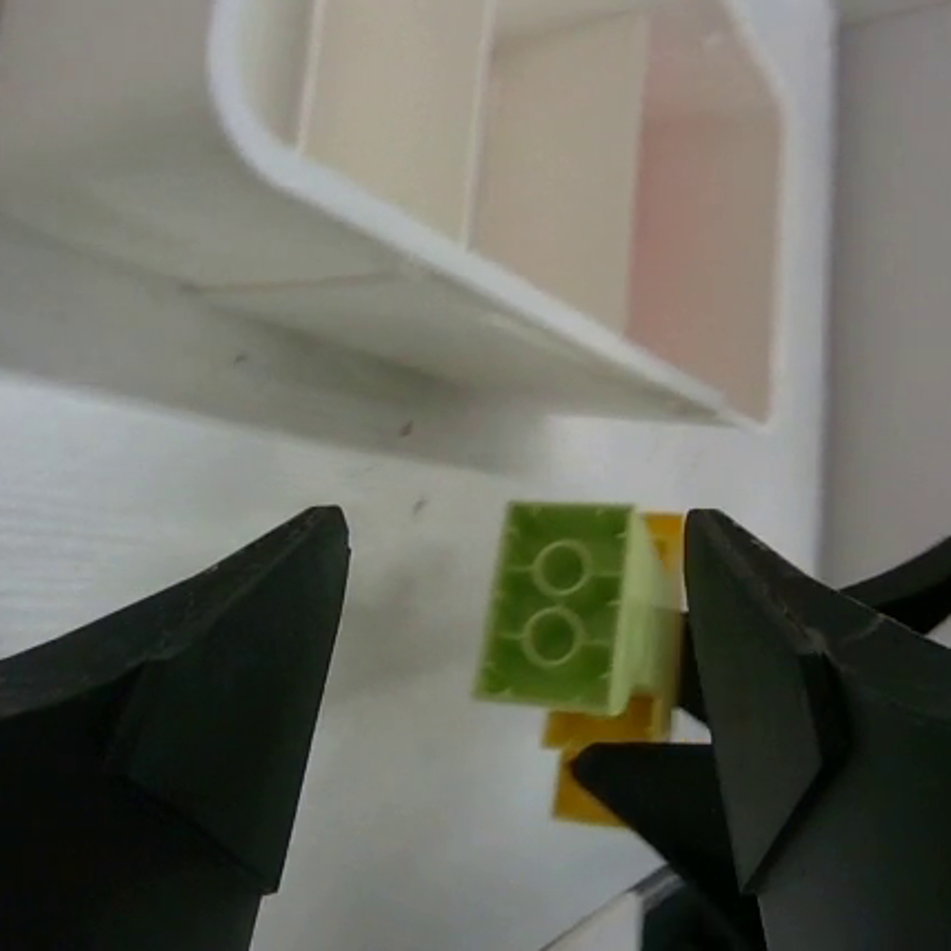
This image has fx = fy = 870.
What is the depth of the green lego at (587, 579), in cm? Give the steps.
Actual span: about 4.6 cm
Opposite edges: (568, 710), (598, 506)
Apparent span = sqrt((598 - 568)^2 + (710 - 506)^2) = 206 px
Depth = focal length * actual span / apparent span = 870 * 4.6 / 206 = 19.4 cm
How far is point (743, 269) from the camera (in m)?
0.348
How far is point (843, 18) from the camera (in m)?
0.856
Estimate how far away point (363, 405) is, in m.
0.273
